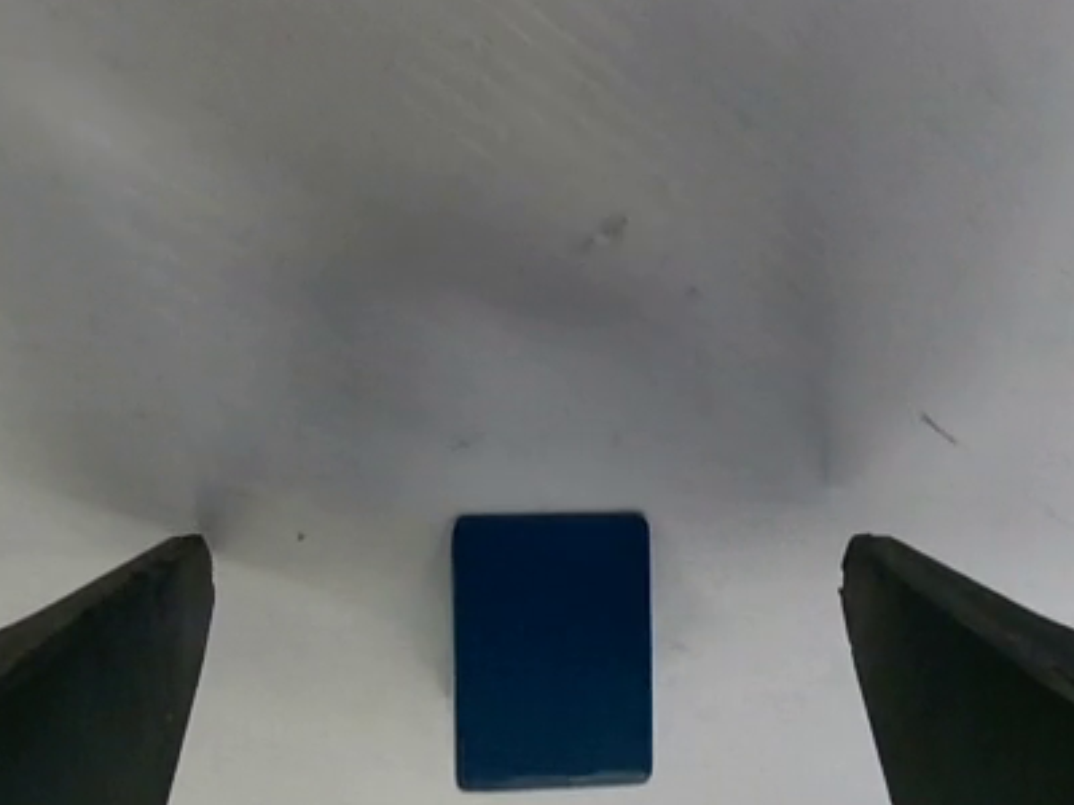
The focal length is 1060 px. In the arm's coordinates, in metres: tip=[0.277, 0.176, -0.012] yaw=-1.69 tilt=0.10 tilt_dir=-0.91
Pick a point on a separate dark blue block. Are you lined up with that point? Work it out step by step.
Separate dark blue block: at (551, 650)
Where the gripper would land: (533, 509)
Error right in the image ≈ 0.002 m
Error up in the image ≈ -0.017 m
Image right, in the arm's axes = (cos(yaw), sin(yaw)) = (cos(-1.69), sin(-1.69)) = (-0.119, -0.993)
Image up, in the arm's axes = (-sin(yaw), cos(yaw)) = (0.993, -0.119)
Move = error right × image right + error up × image up = 0.002 × (-0.119, -0.993) + (-0.017) × (0.993, -0.119) = (-0.017, 0.000) m
Target = tip + move = (0.277, 0.176) + (-0.017, 0.000) = (0.260, 0.176) m
Length of the move = √((-0.017)² + 0.000²) = 0.017 m
Lined up (within 0.02 m)? 0.017 < 0.02, so yes
